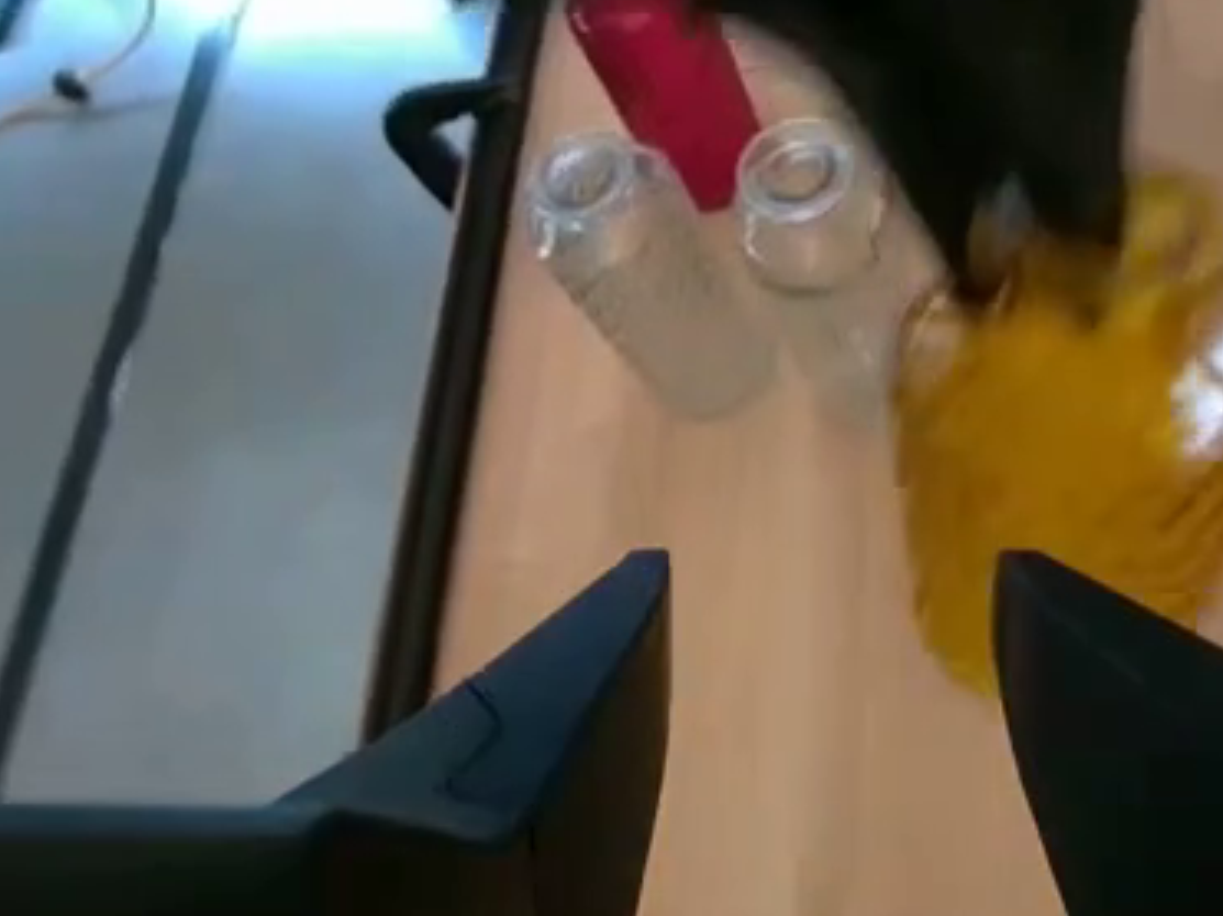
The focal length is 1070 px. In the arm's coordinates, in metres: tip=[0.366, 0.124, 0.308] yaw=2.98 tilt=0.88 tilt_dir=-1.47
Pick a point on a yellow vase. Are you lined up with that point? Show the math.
Yellow vase: pixel (1086, 429)
Where the gripper would land if it went straight down: (1025, 860)
Error right in the image ~ 0.030 m
Error up in the image ~ 0.042 m
Image right, in the arm's axes = (cos(yaw), sin(yaw)) = (cos(2.98), sin(2.98)) = (-0.987, 0.161)
Image up, in the arm's axes = (-sin(yaw), cos(yaw)) = (-0.161, -0.987)
Move = error right * image right + error up * image up = 0.030 * (-0.987, 0.161) + 0.042 * (-0.161, -0.987) = (-0.036, -0.037) m
Target = tip + move = (0.366, 0.124) + (-0.036, -0.037) = (0.330, 0.087) m
Length of the move = sqrt((-0.036)**2 + (-0.037)**2) = 0.052 m
Lined up (within 0.02 m)? 0.052 >= 0.02, so no
